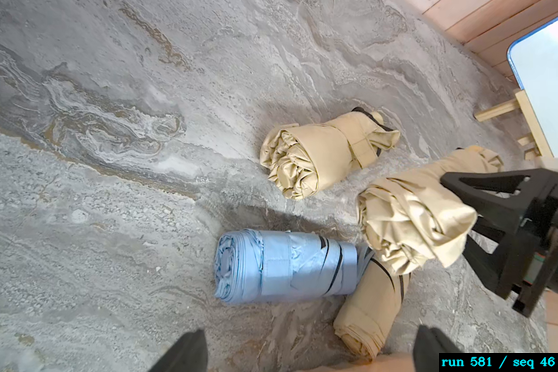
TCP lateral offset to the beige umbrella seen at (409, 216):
3 inches right
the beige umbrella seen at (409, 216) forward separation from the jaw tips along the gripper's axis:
5 inches
